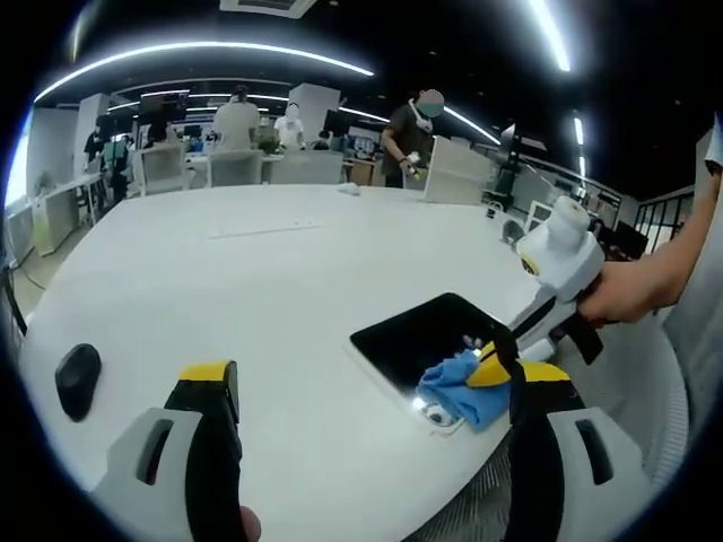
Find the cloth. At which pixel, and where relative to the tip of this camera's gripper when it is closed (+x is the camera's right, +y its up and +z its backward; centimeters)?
[463, 386], offset (9.9, -7.3, -9.2)

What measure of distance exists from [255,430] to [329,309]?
0.674 ft

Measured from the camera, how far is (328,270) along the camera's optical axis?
1.470 ft

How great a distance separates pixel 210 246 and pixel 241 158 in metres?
1.467

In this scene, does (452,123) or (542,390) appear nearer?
(542,390)

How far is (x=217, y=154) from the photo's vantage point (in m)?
1.374

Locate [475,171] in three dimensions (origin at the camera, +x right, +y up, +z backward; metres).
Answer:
(0.713, 0.669, -1.443)

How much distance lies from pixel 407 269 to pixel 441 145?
3.153ft

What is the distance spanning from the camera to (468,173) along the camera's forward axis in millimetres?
1402

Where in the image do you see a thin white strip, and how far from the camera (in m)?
[266, 230], 0.571 m

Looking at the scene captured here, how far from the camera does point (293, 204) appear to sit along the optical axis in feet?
2.774

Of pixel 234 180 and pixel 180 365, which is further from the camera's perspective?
pixel 234 180

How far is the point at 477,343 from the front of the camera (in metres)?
0.314

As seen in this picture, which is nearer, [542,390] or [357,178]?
[542,390]

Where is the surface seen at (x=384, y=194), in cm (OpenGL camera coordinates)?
(7.8, 43.0, -135.5)

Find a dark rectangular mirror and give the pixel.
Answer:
(424, 339)

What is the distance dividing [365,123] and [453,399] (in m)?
6.409

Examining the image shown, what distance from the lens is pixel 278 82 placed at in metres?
3.855

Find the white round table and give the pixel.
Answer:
[260,294]

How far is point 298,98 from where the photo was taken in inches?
154.27

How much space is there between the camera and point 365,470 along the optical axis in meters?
0.149

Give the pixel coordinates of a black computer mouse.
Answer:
(77, 379)
